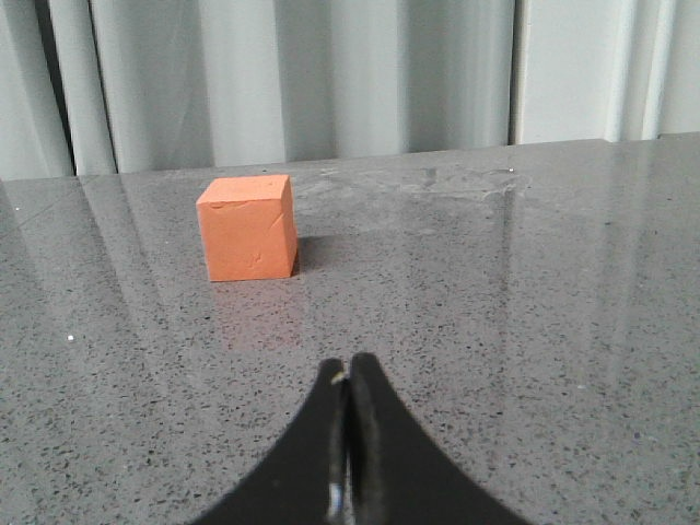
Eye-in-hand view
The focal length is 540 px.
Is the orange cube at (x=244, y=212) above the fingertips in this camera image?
Yes.
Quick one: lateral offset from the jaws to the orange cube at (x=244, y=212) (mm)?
76 mm to the left.
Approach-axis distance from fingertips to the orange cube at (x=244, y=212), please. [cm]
26.3 cm.
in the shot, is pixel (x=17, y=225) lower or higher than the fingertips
Higher.
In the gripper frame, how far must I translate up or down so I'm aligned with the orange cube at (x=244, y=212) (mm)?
37 mm down.
